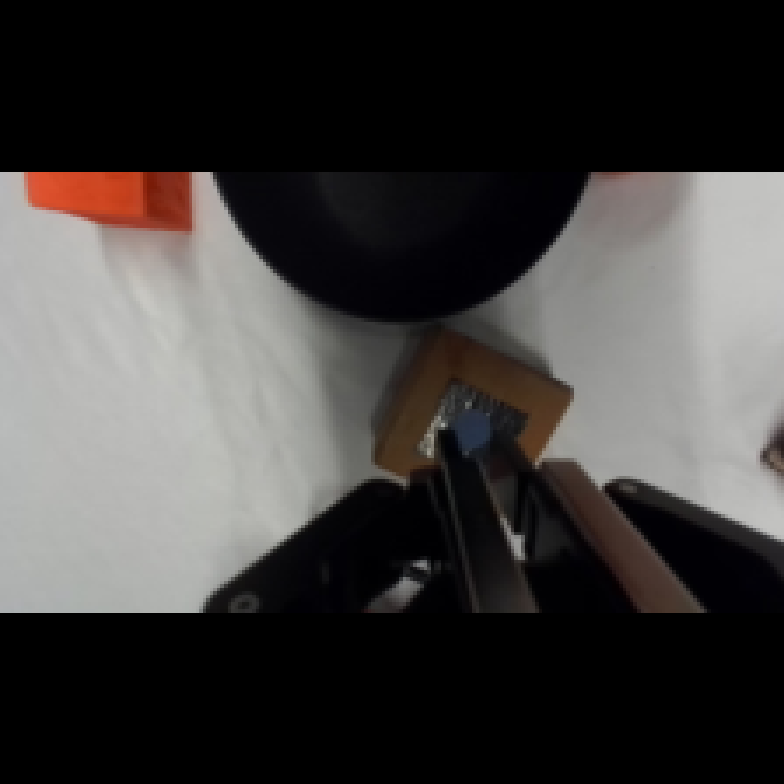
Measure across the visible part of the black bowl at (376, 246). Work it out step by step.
Actual size ~ 14.0 cm
Edges: (253, 246), (547, 246)
Size in pixels = 547 - 253 = 294 px
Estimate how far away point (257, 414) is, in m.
0.280
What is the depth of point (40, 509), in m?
0.294
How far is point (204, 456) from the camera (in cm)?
28.7
